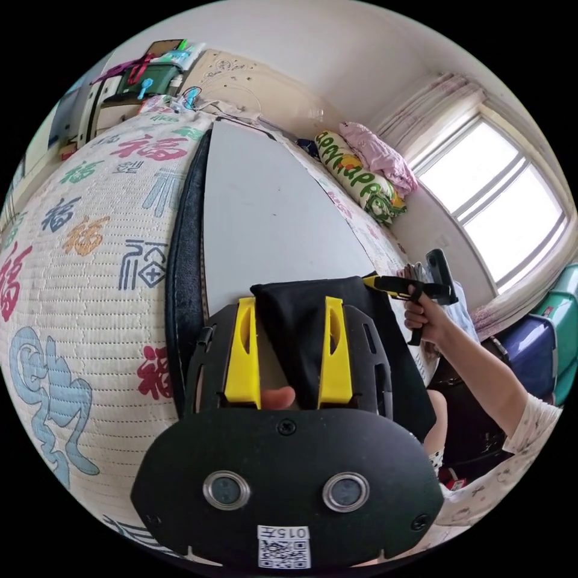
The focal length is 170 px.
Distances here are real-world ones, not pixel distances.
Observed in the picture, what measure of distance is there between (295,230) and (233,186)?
18.8 cm

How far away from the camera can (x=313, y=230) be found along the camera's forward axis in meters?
0.438

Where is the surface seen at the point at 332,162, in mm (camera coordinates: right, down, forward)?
(429, -1346, 1377)

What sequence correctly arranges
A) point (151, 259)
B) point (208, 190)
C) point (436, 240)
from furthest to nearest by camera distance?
point (436, 240), point (208, 190), point (151, 259)

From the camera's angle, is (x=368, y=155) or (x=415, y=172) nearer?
(x=368, y=155)

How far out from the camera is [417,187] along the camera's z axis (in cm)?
127.3

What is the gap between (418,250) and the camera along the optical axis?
1467 mm

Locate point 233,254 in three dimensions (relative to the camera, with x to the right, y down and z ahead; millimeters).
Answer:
(-88, -63, 251)

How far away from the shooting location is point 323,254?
400 millimetres

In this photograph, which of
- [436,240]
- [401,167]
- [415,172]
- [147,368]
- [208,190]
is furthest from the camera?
[415,172]

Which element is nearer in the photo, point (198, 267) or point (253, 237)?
point (198, 267)

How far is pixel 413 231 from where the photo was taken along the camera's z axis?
1.478 meters

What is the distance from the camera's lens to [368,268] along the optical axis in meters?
0.527

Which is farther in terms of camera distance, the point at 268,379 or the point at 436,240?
the point at 436,240

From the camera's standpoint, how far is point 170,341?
6.08 inches

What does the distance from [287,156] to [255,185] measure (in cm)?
67.9

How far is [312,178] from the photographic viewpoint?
775 millimetres

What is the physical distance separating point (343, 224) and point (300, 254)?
38.8cm

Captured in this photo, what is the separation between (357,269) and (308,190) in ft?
1.291

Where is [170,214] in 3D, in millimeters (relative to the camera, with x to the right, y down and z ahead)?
(-210, -141, 233)

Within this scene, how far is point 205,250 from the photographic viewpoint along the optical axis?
0.225 meters

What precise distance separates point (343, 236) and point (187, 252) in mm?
485

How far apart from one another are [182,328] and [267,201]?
1.159 ft
